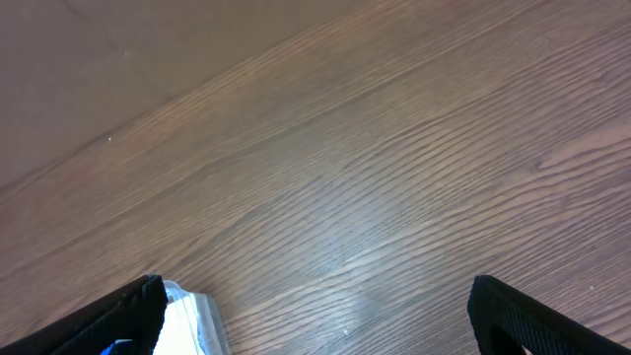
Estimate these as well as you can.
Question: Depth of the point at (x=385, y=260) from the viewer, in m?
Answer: around 0.39 m

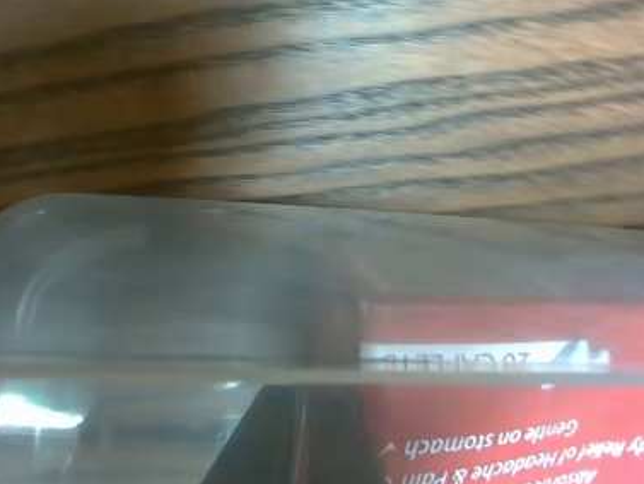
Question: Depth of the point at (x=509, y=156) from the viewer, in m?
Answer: around 0.11 m

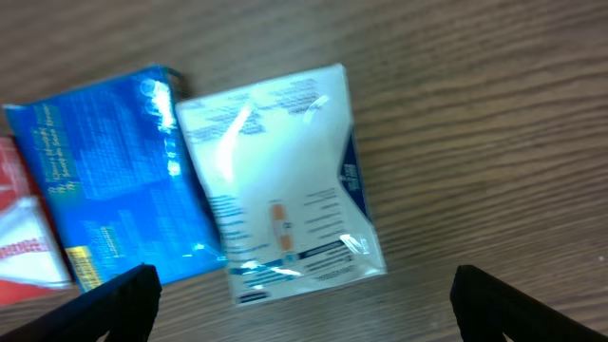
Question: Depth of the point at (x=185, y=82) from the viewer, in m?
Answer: around 0.18 m

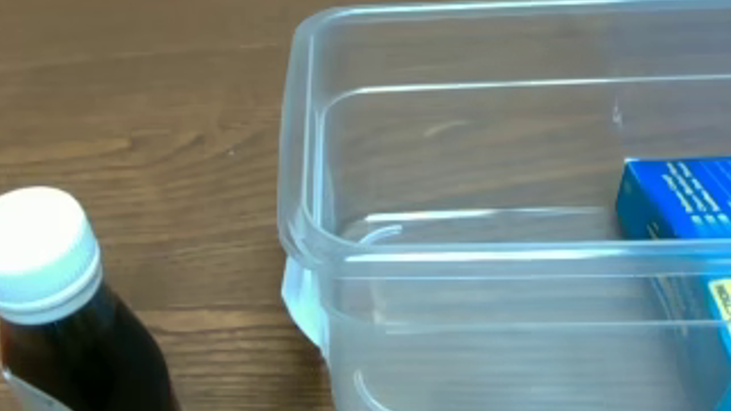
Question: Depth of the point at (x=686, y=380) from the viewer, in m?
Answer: around 0.23 m

